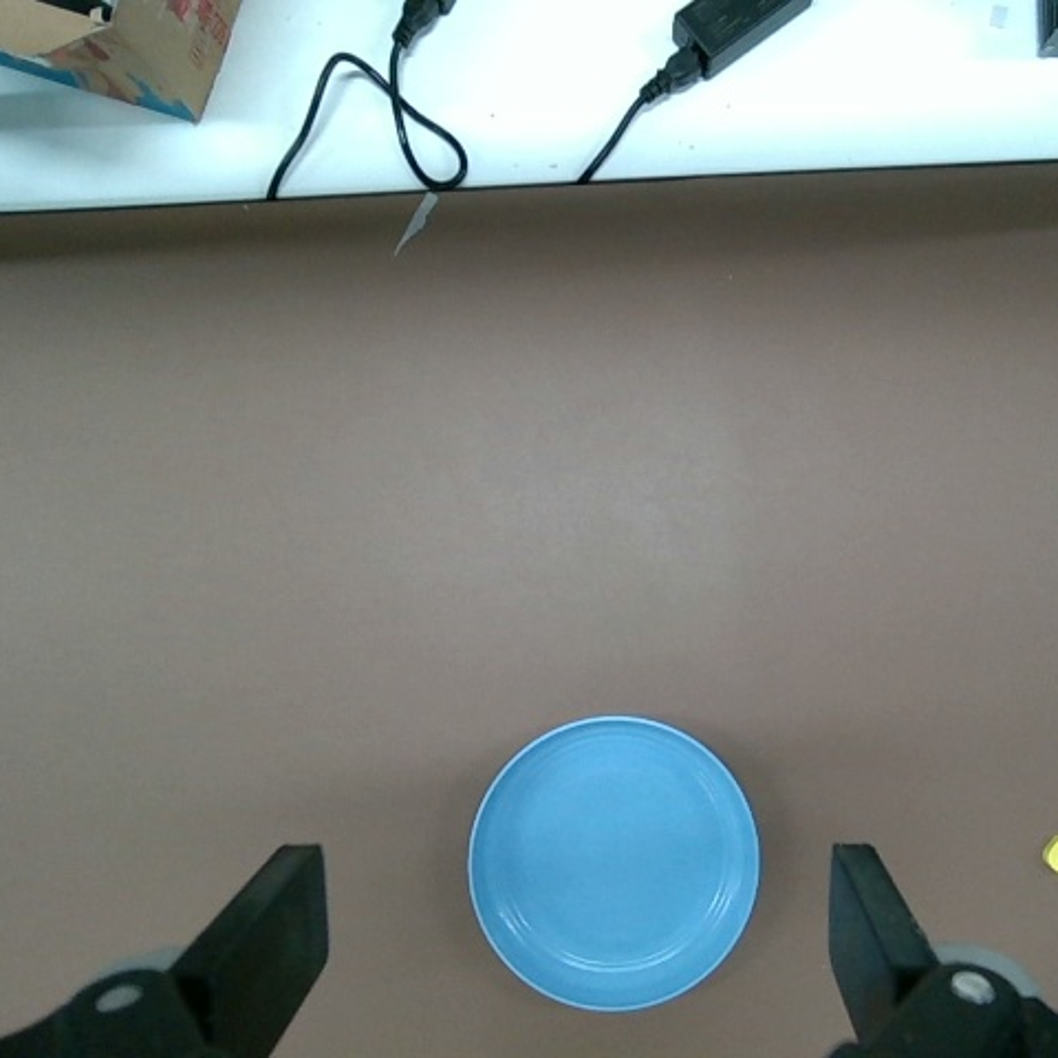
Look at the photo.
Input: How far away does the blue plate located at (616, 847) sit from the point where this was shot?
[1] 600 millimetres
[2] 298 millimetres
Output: [1]
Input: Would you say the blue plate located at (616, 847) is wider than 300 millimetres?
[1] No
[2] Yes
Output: [1]
